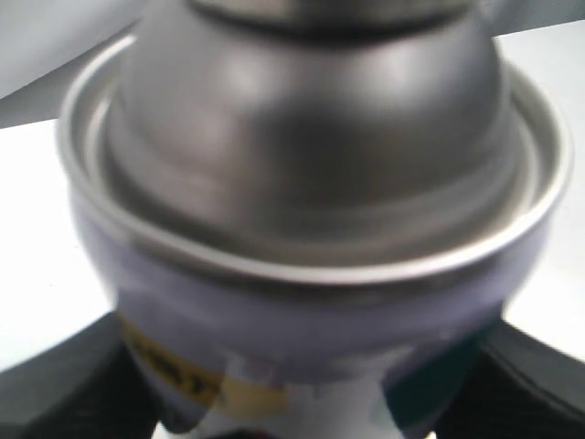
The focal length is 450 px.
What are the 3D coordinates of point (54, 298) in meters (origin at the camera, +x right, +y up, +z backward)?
(-0.107, -0.045, -0.205)

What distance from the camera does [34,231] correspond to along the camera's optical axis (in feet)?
0.774

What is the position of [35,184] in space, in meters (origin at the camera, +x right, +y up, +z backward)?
(-0.150, 0.009, -0.266)

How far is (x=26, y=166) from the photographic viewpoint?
27.8cm

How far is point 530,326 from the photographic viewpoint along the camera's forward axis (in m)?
0.210

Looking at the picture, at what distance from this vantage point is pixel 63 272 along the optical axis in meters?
0.217

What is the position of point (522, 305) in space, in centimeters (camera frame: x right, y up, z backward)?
(11.1, -5.1, -21.9)

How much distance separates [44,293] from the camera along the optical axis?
20.7 cm

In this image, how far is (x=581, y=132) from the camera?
33.4 cm

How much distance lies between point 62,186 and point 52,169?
0.065 ft

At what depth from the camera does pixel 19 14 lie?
0.453 metres

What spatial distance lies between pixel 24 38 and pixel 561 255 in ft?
1.665

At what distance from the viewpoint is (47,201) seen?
255 mm

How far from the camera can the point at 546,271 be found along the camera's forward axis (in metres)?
0.237

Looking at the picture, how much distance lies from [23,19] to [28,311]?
1.239 ft
